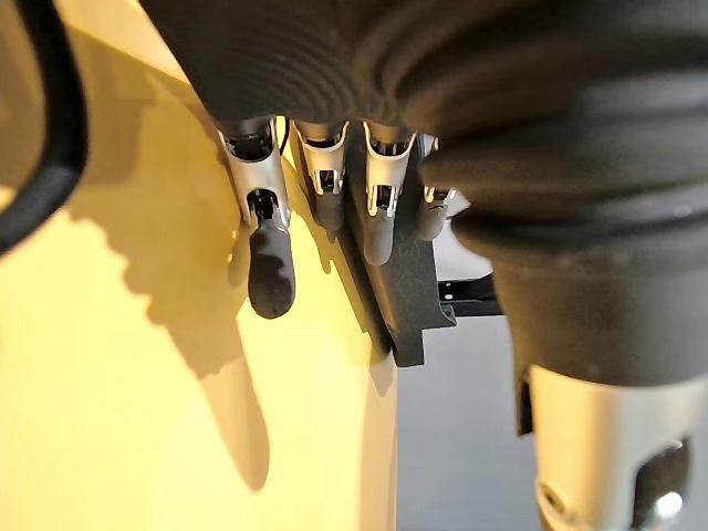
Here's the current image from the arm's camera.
How far into the scene is the spot at pixel (x=206, y=395), counting from the camera?
8.6 cm

For the log: distance between the spot at pixel (x=287, y=72) and the spot at pixel (x=395, y=93)?
2.3 cm

Work out how far the spot at pixel (x=229, y=133) is from the spot at pixel (x=206, y=395).
6.8 cm

From where the camera stands, is the spot at pixel (x=333, y=175) or the spot at pixel (x=395, y=93) closer?
The spot at pixel (x=395, y=93)

Tell me how far it is between the spot at pixel (x=560, y=100) and the spot at pixel (x=333, y=175).
10.4 cm

